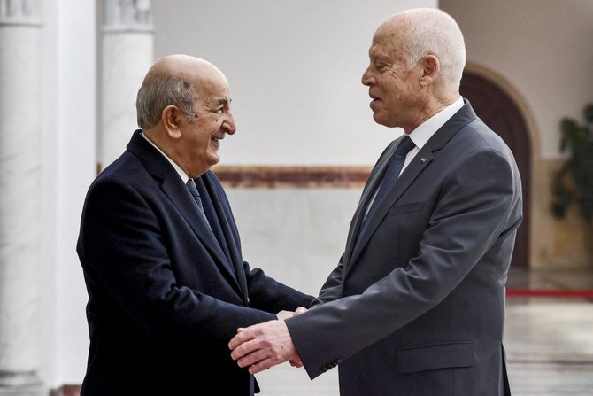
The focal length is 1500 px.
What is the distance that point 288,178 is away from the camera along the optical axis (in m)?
12.1

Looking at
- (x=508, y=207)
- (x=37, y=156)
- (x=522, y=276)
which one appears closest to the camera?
(x=508, y=207)

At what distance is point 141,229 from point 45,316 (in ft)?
16.2

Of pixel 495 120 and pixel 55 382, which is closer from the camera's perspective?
pixel 55 382

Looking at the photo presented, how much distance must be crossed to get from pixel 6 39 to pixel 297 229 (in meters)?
4.23

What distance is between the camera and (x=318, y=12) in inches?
466

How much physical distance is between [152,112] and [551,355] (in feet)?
26.3

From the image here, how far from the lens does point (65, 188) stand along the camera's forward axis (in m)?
8.99

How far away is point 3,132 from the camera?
854 centimetres

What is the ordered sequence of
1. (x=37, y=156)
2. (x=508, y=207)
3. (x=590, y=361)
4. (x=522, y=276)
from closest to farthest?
(x=508, y=207) < (x=37, y=156) < (x=590, y=361) < (x=522, y=276)

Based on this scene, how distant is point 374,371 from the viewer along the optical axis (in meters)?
4.37

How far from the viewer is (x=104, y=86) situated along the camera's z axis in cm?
917

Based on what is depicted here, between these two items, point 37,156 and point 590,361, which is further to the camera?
point 590,361

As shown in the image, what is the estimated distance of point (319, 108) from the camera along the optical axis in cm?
1202

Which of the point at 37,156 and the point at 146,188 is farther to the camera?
the point at 37,156

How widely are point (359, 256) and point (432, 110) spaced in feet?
1.62

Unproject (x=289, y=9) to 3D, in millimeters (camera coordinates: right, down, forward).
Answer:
(-52, -1484, 11837)

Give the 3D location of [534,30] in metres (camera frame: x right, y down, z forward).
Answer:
(3.42, -2.41, 21.65)

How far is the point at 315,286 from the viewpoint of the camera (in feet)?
40.3

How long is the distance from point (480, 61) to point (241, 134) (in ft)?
34.1

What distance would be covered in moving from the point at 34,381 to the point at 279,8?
4.21m

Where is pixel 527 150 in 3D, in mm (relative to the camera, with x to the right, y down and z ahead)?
(3383, -701, 22061)

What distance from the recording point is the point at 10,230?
859 centimetres
